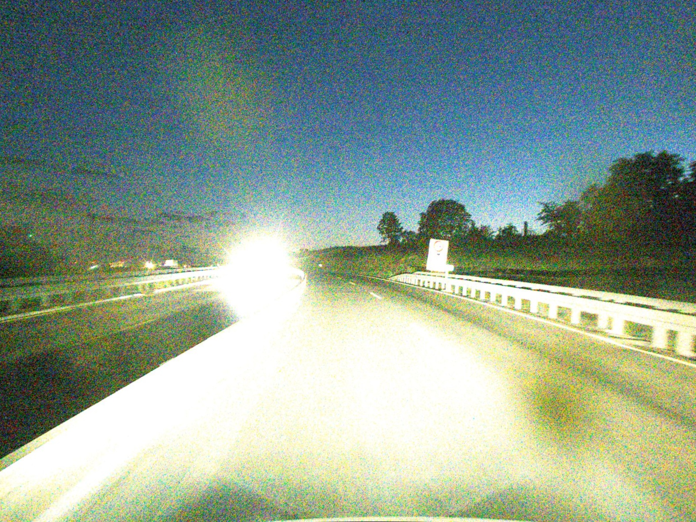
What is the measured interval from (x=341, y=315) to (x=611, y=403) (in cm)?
1269

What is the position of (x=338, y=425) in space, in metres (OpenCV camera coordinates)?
(-0.09, 1.49, 6.68)

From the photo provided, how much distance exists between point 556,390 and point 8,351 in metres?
9.15

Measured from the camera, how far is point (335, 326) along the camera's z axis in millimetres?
16539

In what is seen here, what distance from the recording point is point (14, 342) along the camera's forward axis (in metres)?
13.4

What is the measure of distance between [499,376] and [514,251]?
172 feet

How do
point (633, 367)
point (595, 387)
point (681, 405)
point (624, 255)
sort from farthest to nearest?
1. point (624, 255)
2. point (633, 367)
3. point (595, 387)
4. point (681, 405)

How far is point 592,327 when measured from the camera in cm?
1784

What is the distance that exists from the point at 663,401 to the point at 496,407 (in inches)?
77.4

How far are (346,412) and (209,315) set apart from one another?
43.9 feet

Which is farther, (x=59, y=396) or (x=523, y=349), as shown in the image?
(x=523, y=349)

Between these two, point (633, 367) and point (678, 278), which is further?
point (678, 278)

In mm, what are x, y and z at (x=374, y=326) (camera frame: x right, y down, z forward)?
(646, 1496, 16999)

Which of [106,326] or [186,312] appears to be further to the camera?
[186,312]

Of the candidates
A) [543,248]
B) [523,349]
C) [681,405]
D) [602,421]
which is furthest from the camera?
[543,248]

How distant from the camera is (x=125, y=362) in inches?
428

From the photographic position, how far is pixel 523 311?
924 inches

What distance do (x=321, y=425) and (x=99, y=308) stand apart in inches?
700

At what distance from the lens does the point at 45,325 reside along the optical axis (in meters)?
16.9

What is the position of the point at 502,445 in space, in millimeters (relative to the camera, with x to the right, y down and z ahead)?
(1309, 1492, 5929)

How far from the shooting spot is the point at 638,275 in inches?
1777

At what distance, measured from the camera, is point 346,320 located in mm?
18242

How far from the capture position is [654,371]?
1013 centimetres
